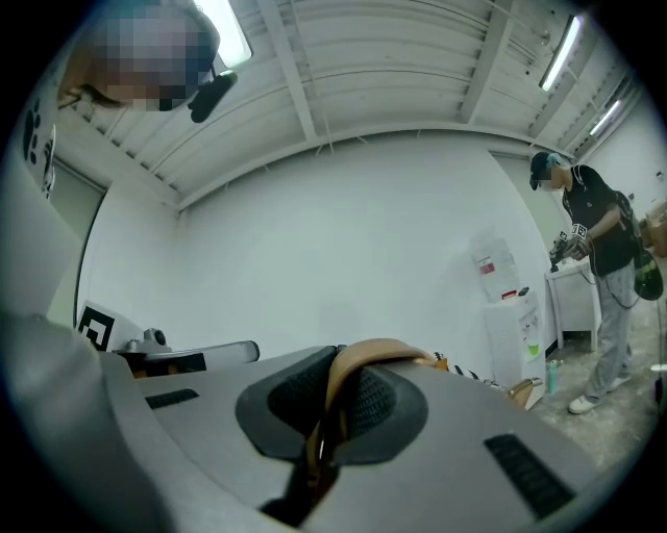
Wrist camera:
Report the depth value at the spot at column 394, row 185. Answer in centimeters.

It's 115.2 centimeters away.

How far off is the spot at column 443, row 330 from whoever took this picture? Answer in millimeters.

Around 909 millimeters.

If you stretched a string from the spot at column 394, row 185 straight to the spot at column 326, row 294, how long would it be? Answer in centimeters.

About 101.3 centimeters.

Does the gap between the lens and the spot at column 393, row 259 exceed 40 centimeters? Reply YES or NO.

YES

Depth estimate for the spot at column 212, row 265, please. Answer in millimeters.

Estimated at 1292 millimeters.

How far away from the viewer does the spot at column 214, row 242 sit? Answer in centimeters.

The spot at column 214, row 242 sits about 134.1 centimeters away.

